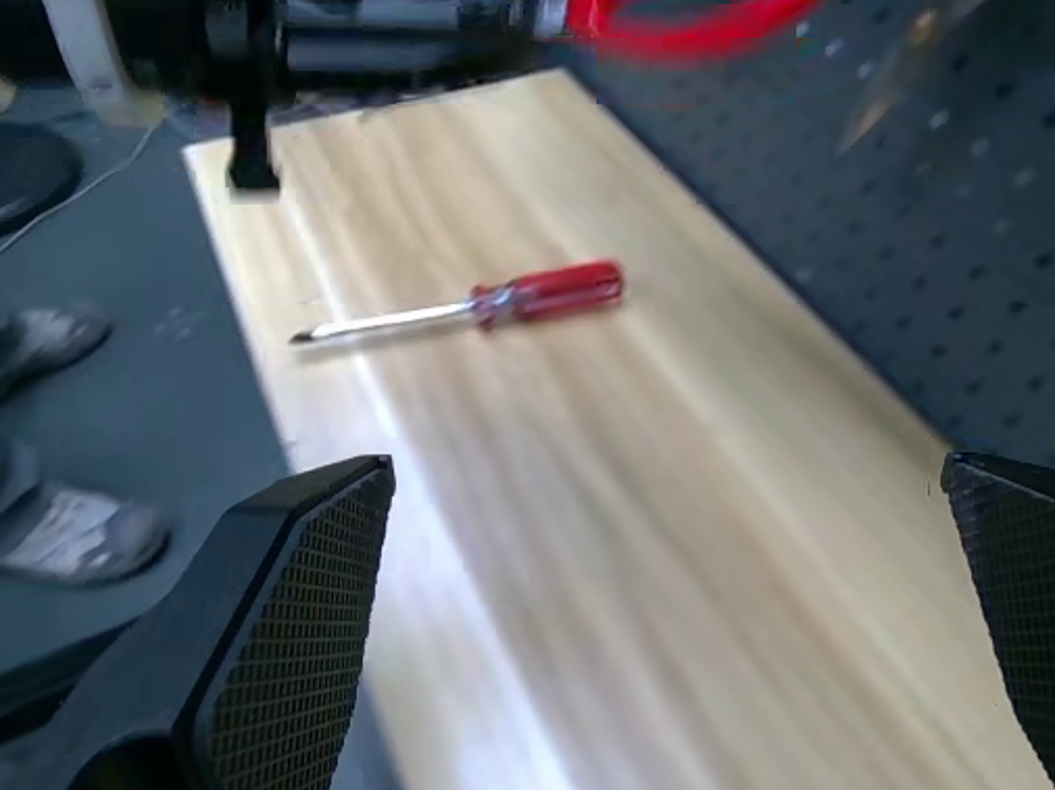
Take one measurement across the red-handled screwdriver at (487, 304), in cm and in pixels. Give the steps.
True span: about 18.3 cm
Edge pixels: (292, 341), (622, 280)
Span in the image = sqrt((622 - 292)^2 + (341 - 280)^2) = 336 px
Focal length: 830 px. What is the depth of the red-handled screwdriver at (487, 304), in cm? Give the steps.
Distance from the camera = focal length * true span / span in the image = 830 * 18.3 / 336 = 45.2 cm
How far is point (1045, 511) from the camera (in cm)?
8.3
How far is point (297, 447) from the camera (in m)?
0.395
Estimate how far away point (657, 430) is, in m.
0.407
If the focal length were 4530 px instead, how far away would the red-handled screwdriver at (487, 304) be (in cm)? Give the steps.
Distance from the camera = focal length * true span / span in the image = 4530 * 18.3 / 336 = 246.7 cm
